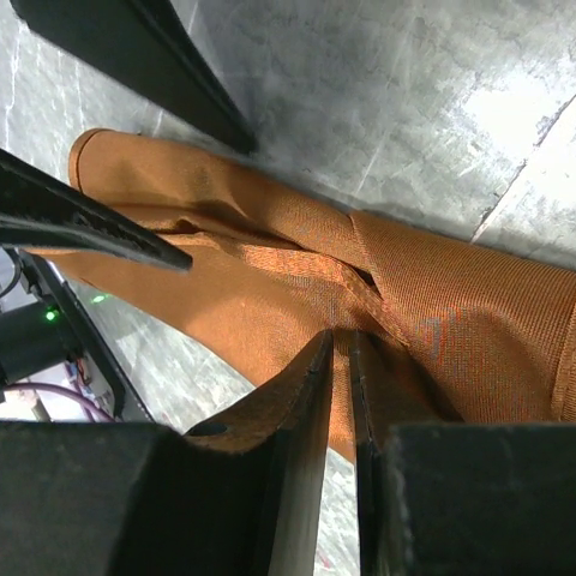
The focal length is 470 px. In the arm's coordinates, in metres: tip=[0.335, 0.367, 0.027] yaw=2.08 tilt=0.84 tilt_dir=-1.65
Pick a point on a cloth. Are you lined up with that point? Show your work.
Cloth: at (496, 336)
Where the gripper would land if it went straight down: (340, 343)
Error right in the image ≈ 0.052 m
Error up in the image ≈ 0.025 m
Image right, in the arm's axes = (cos(yaw), sin(yaw)) = (cos(2.08), sin(2.08)) = (-0.487, 0.873)
Image up, in the arm's axes = (-sin(yaw), cos(yaw)) = (-0.873, -0.487)
Move = error right × image right + error up × image up = 0.052 × (-0.487, 0.873) + 0.025 × (-0.873, -0.487) = (-0.047, 0.033) m
Target = tip + move = (0.335, 0.367) + (-0.047, 0.033) = (0.288, 0.400) m
Length of the move = √((-0.047)² + 0.033²) = 0.057 m
Lined up (within 0.02 m)? 0.057 ≥ 0.02, so no
